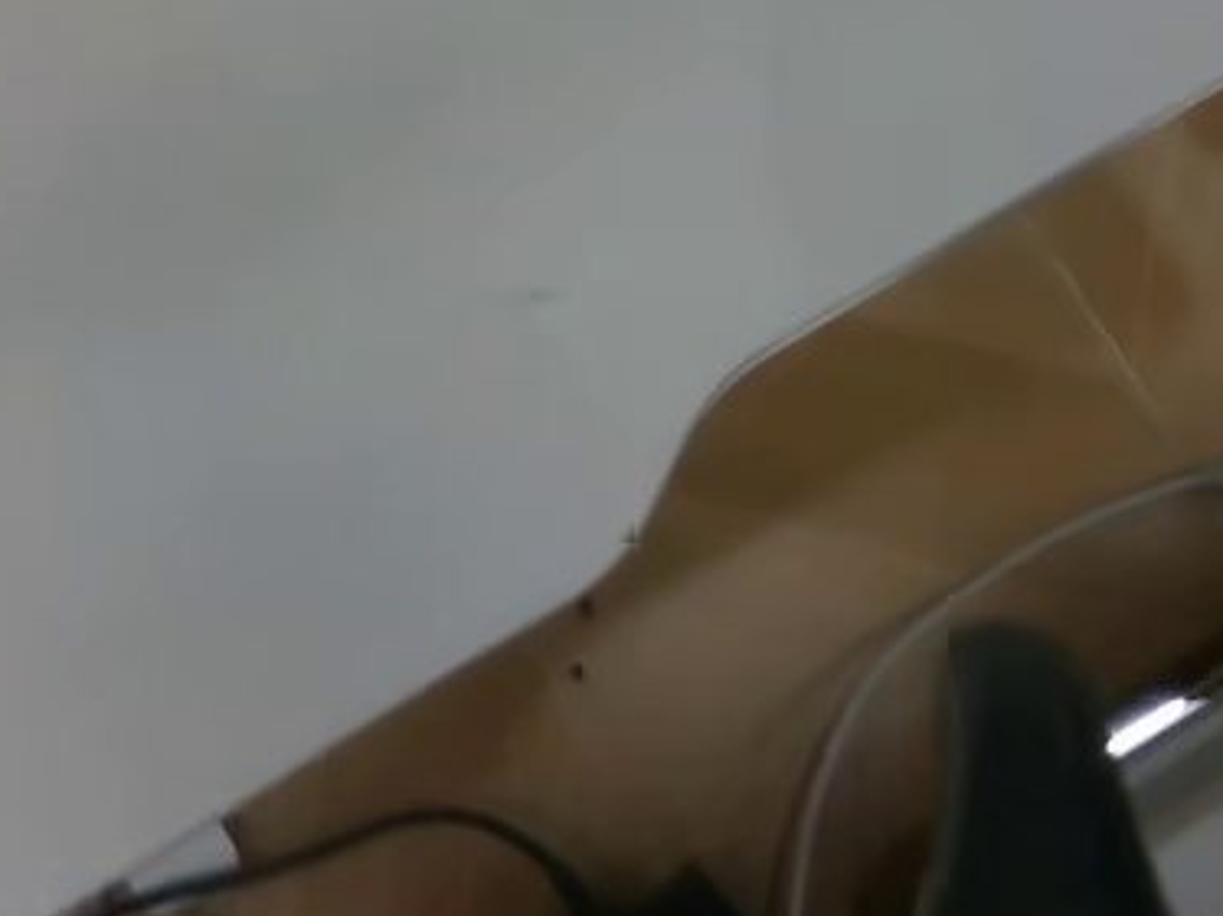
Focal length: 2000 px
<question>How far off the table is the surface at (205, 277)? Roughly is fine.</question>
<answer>It's 0mm up.</answer>
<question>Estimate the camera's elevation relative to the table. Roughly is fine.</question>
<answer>The camera is at 447mm.</answer>
